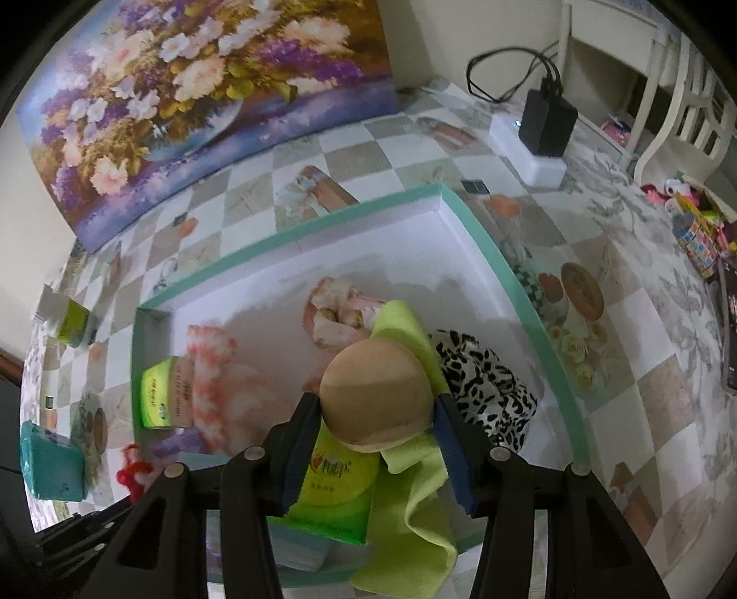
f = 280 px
The tan round sponge ball at <375, 398> or the box at <295, 233>, which one's closer?
the tan round sponge ball
Of the two, the black-and-white spotted cloth at <483, 386> and the black charger at <539, 128>, which one is farther back?
the black charger
Now find how far the black charger at <539, 128> is from the black-and-white spotted cloth at <483, 386>. Report lengths in cm. Say it as you would aloud.
twenty-five centimetres
